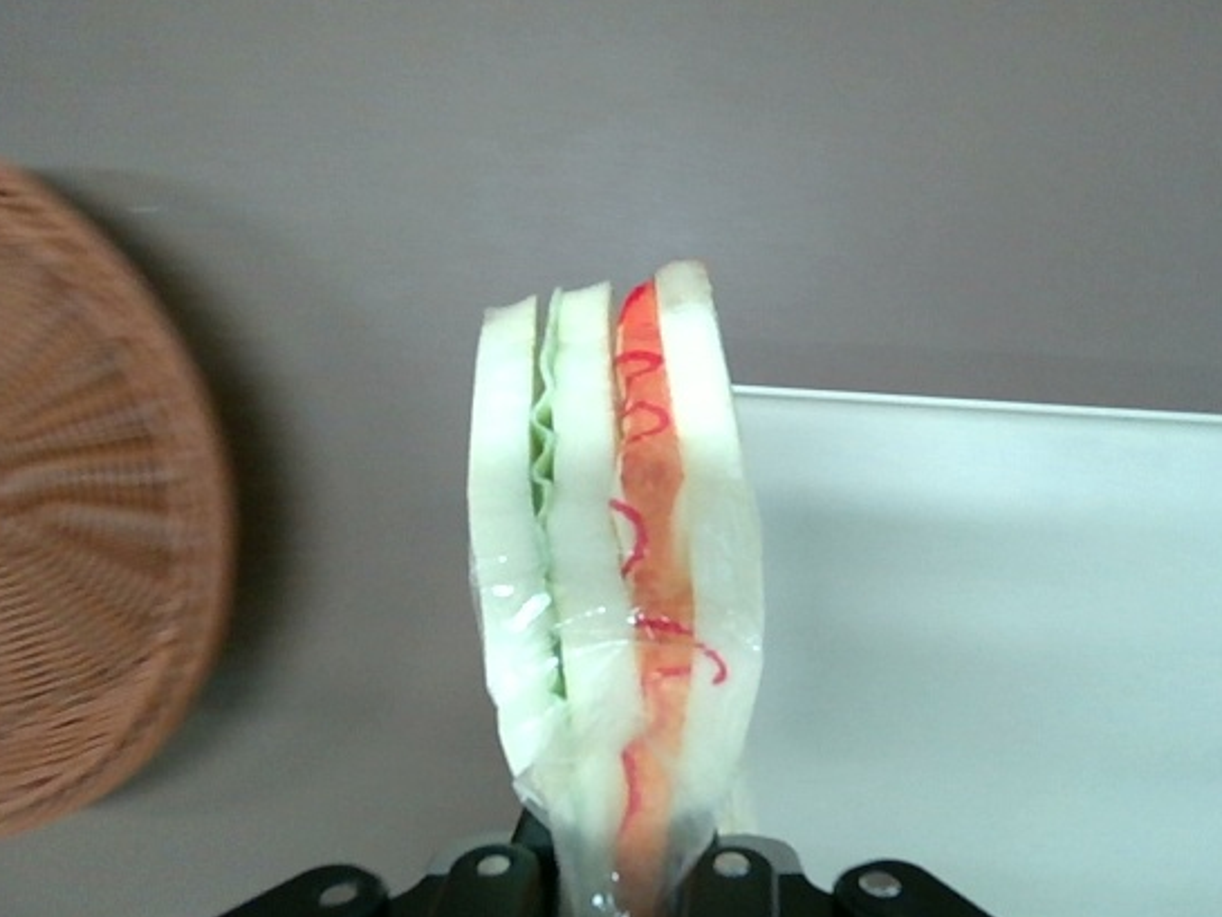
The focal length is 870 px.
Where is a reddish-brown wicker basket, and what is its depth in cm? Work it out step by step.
Position in the image: (72, 575)
Edge pixels: (103, 238), (103, 794)
Apparent size = 794 − 238 = 556 px
Real size ≈ 22.3 cm
Depth = focal length × real size ÷ apparent size = 870 × 22.3 ÷ 556 = 34.9 cm
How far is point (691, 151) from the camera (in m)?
0.357
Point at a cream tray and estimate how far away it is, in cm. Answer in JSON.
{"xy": [1093, 664], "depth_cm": 38.6}
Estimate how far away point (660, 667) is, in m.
0.133
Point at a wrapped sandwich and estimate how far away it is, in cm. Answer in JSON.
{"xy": [617, 575], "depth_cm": 13.7}
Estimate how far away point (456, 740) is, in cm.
40.8
